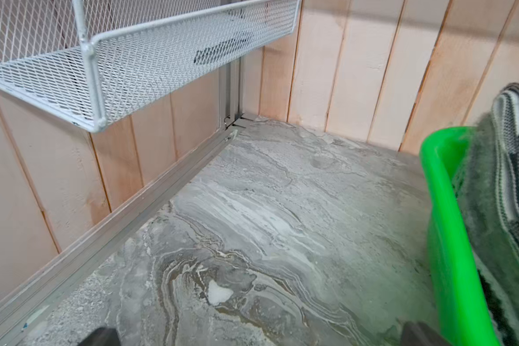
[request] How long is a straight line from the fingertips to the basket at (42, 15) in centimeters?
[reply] 26.3 centimetres
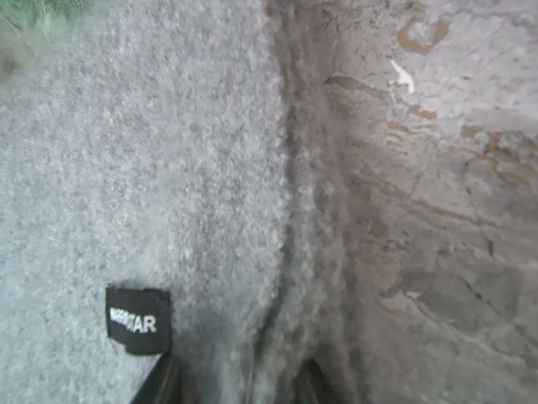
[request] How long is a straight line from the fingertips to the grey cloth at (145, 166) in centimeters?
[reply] 6.8 centimetres
